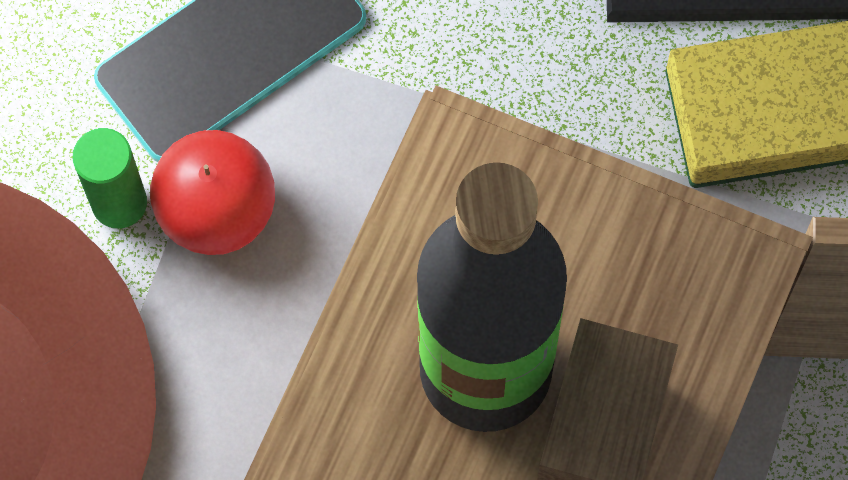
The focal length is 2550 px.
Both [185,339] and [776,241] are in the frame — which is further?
[185,339]

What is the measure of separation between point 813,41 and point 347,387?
37.7 cm

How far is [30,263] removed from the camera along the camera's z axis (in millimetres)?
1355

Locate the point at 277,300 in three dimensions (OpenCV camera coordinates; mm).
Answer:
(-78, 32, 1361)

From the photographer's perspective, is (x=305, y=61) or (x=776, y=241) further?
(x=305, y=61)

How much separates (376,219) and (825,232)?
8.11 inches

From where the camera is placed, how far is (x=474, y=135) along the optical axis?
1183 millimetres

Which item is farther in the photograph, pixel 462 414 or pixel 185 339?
pixel 185 339

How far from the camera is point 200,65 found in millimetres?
1394

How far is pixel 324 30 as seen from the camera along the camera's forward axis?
1.400 m

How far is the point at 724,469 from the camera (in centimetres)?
133.1

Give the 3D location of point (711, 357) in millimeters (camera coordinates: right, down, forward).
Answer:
(130, 53, 1149)

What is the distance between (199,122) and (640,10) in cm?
24.9

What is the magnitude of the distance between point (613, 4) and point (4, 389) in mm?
390

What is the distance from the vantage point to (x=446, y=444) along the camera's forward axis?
3.733 ft

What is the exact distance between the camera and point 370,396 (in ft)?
3.756

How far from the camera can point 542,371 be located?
1.080 meters
